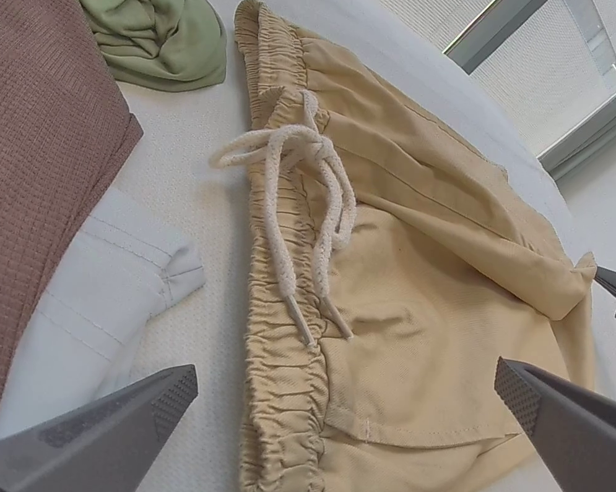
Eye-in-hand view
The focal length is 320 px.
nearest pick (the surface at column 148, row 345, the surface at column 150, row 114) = the surface at column 148, row 345
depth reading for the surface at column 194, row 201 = 139 mm
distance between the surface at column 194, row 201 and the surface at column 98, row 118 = 54 mm
